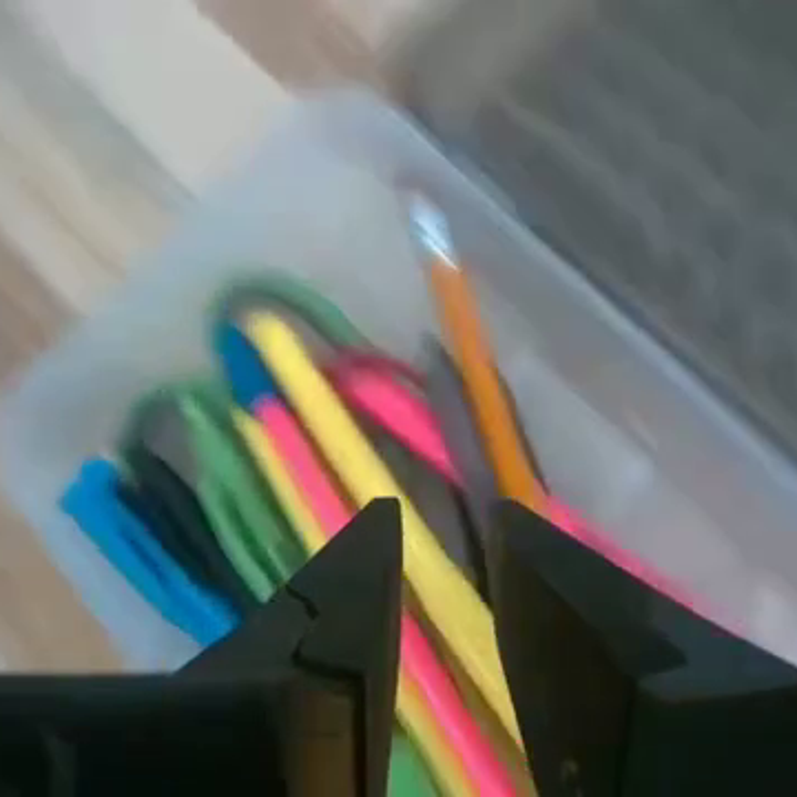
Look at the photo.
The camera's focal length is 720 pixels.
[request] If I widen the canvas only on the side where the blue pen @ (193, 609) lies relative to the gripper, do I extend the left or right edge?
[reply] left
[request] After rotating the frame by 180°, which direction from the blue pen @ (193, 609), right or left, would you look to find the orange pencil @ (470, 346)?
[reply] left
